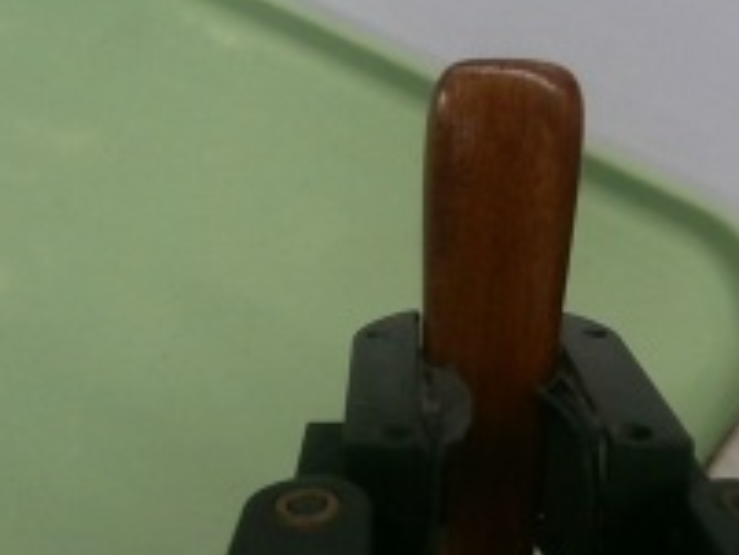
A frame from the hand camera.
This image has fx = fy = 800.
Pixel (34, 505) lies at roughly two hundred twenty-nine millimetres from the camera.
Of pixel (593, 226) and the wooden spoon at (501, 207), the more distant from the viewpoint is pixel (593, 226).
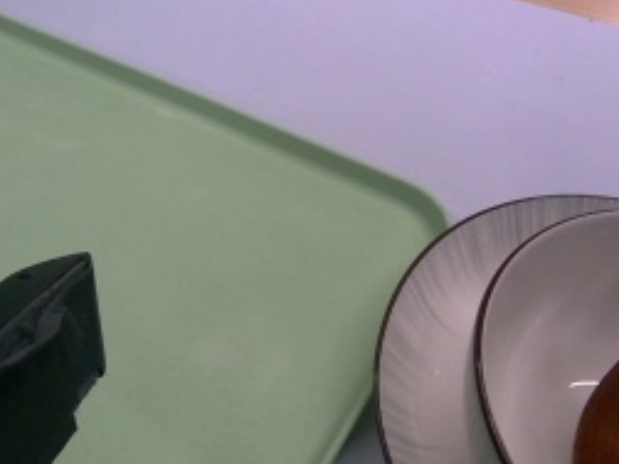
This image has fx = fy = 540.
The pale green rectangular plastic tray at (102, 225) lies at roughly two hundred fifty-one millimetres from the camera.
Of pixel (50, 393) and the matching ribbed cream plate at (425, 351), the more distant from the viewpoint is the matching ribbed cream plate at (425, 351).
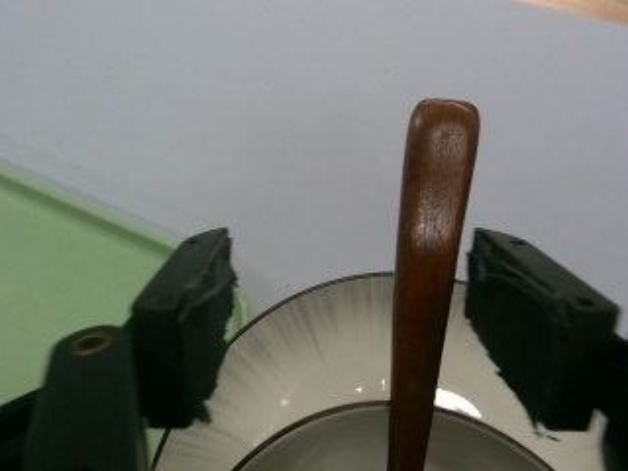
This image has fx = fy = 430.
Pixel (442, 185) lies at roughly ninety-three millimetres from the camera.
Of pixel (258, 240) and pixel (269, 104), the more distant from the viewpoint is pixel (269, 104).
